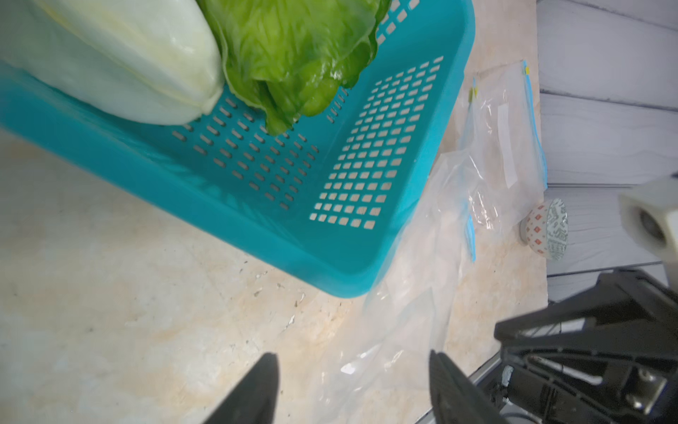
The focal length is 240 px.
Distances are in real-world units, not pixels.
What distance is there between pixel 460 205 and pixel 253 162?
31.0cm

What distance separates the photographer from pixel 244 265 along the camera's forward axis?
200 mm

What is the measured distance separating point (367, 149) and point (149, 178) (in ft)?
0.536

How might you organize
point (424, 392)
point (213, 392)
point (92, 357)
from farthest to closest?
point (424, 392), point (213, 392), point (92, 357)

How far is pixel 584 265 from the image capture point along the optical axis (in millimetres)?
552

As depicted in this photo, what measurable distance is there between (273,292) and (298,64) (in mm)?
168

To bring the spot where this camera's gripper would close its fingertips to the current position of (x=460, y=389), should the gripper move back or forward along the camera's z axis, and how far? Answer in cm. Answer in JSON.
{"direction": "back", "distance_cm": 2.4}

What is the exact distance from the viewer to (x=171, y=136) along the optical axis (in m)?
0.170

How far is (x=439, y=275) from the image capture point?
0.346m

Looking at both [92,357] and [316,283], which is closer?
[316,283]

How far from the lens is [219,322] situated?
190 mm

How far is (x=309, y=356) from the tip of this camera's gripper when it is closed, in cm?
16.0

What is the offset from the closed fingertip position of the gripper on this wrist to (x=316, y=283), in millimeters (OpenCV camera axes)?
(-17, -21, 33)

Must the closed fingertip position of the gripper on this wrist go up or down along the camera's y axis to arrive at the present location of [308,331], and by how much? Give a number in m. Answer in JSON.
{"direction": "down", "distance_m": 0.048}

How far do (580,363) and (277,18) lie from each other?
259mm

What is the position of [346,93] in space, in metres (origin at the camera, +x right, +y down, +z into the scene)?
(-0.001, -0.131, 0.254)

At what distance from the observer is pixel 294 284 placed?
8.86 inches

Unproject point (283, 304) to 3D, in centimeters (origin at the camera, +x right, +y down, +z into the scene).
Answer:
(-6.0, 6.9, 21.9)

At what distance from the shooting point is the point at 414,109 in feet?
0.663

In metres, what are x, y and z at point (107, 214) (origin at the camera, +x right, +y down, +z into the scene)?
(-0.156, -0.006, 0.154)

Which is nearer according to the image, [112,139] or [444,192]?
[112,139]

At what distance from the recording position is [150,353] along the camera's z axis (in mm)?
166

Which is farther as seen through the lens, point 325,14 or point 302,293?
point 302,293

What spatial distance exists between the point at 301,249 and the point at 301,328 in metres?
0.136

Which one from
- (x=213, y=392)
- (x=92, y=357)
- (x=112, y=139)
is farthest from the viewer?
(x=213, y=392)

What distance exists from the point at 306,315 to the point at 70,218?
17.9 cm

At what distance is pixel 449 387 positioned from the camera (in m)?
0.075
